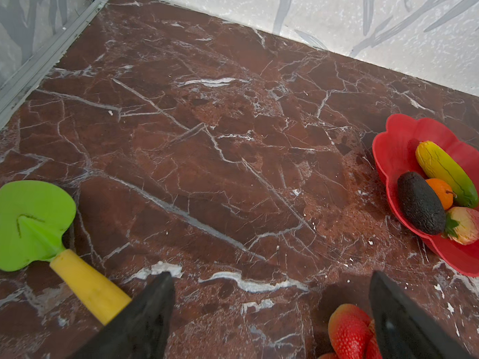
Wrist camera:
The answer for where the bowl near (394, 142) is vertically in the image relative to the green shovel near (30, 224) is up.
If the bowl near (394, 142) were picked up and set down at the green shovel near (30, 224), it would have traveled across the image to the left.
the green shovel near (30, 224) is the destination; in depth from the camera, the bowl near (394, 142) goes closer
